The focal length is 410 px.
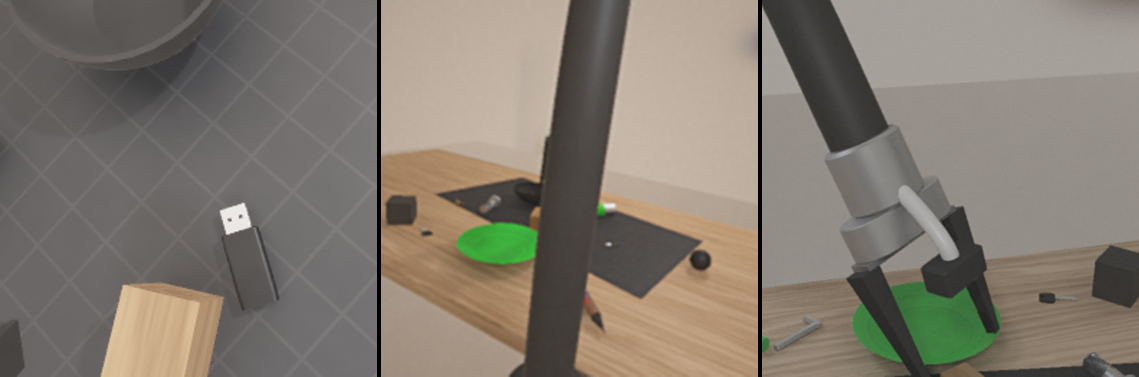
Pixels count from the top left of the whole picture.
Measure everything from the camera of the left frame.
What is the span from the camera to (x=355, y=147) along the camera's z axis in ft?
0.604

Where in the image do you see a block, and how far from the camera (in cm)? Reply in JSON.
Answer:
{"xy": [154, 371], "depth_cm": 15.3}

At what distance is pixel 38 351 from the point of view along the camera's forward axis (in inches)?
8.37

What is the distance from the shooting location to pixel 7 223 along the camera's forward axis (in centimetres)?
23.3

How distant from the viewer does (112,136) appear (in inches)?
8.83

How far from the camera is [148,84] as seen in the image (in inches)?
8.83

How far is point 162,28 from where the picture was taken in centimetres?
22.4

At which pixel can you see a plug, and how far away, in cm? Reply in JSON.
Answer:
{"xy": [248, 259], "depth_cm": 18.1}
